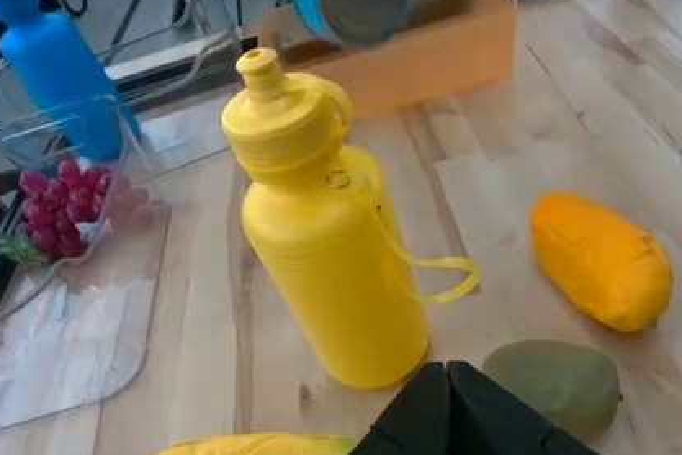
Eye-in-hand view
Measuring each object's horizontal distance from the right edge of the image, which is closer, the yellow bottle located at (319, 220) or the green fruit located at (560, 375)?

The green fruit

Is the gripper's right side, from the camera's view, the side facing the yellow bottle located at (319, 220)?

No

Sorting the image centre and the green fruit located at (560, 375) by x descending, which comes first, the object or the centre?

The object

